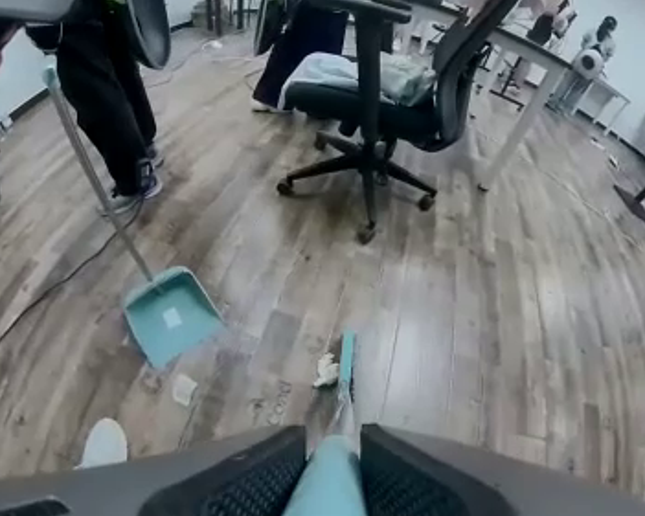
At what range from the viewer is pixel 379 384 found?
72.4cm

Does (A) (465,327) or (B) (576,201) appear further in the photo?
(B) (576,201)

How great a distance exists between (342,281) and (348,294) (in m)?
0.052

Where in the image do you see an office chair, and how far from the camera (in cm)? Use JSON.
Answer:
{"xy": [370, 79], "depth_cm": 65.9}

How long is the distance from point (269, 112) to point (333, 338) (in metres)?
1.441

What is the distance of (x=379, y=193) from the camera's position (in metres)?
1.225

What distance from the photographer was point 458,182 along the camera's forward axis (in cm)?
137.5

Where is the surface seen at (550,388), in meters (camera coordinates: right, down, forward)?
(0.807, 0.443, 0.733)

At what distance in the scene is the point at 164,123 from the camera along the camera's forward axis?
148.9cm

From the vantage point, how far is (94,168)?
3.984 feet

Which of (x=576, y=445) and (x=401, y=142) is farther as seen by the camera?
(x=401, y=142)

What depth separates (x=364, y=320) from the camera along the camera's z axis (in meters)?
0.844

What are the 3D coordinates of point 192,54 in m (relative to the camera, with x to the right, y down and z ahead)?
(-1.324, -2.096, 2.405)

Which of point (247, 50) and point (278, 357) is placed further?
point (247, 50)

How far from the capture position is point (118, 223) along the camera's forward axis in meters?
0.571

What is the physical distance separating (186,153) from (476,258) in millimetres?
1442

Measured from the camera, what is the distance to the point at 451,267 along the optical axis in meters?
1.013

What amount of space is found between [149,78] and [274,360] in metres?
2.601
